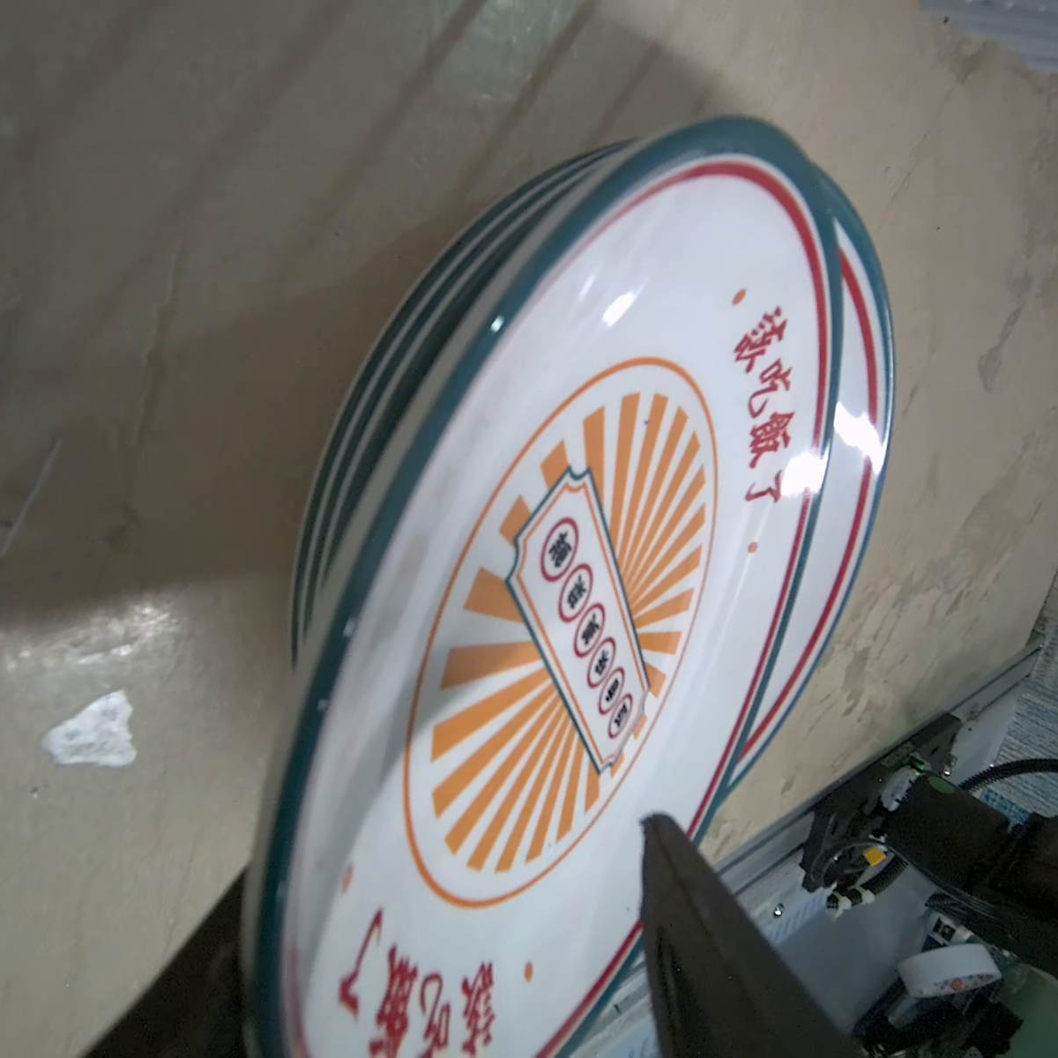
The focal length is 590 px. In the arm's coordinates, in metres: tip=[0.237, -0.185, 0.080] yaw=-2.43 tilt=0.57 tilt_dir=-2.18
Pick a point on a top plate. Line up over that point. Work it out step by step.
Top plate: pixel (582, 548)
Where the gripper would land: (433, 794)
Gap right in the picture ~ 0.043 m
Gap up in the picture ~ 0.030 m
Picture right, in the arm's axes = (cos(yaw), sin(yaw)) = (cos(-2.43), sin(-2.43)) = (-0.757, -0.653)
Picture up, in the arm's axes = (-sin(yaw), cos(yaw)) = (0.653, -0.757)
Move = gap right * picture right + gap up * picture up = 0.043 * (-0.757, -0.653) + 0.030 * (0.653, -0.757) = (-0.013, -0.051) m
New position = tip + move = (0.237, -0.185) + (-0.013, -0.051) = (0.224, -0.236) m
Distance to move = sqrt((-0.013)**2 + (-0.051)**2) = 0.053 m
Lined up before moving (within 0.02 m)? 0.053 >= 0.02, so no
